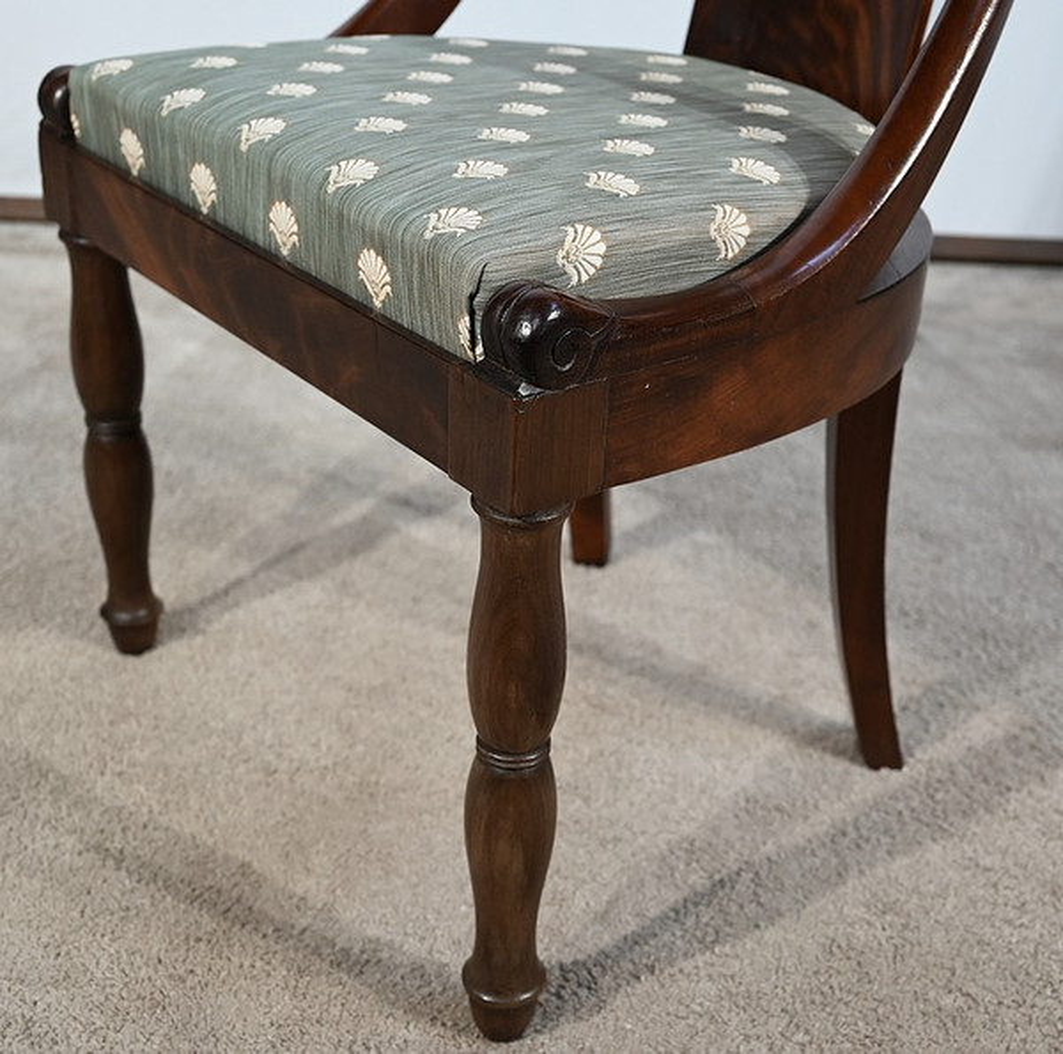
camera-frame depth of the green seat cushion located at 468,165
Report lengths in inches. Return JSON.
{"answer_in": 53.3}
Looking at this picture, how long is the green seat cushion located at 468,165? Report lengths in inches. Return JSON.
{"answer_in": 17.7}
